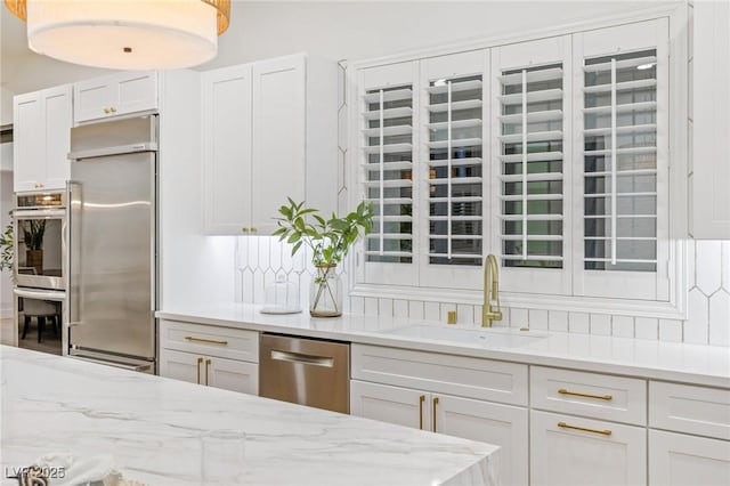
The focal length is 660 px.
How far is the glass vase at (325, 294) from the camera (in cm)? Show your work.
Endpoints: (326, 264), (326, 318)
Physical size ≈ 28.4 cm
Size in pixels = 318 - 264 = 54 px
Distance = focal length · physical size / size in pixels = 660 · 28.4 / 54 = 347.1 cm
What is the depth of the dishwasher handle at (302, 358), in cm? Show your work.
Endpoints: (270, 355), (333, 363)
Physical size ≈ 30.6 cm
Size in pixels = √((333 - 270)² + (363 - 355)²) = 64 px
Distance = focal length · physical size / size in pixels = 660 · 30.6 / 64 = 315.6 cm
